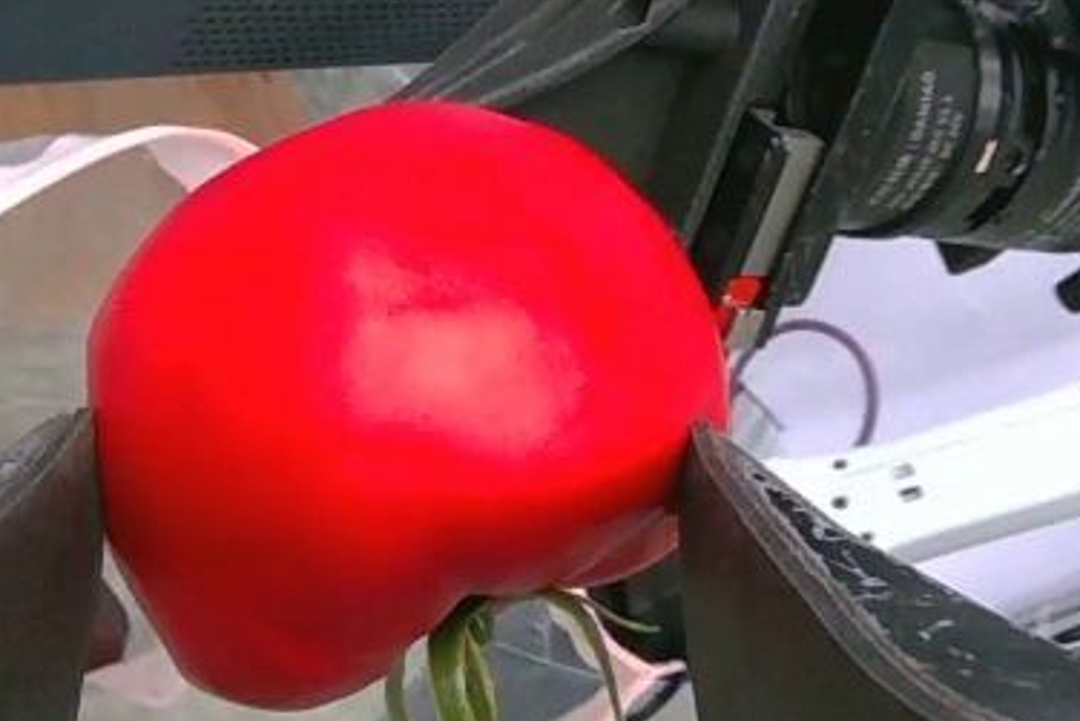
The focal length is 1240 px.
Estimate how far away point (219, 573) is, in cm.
13.0
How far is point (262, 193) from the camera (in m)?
0.137
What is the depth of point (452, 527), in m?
0.125
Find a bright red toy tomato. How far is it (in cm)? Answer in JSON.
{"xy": [409, 371], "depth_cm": 12.5}
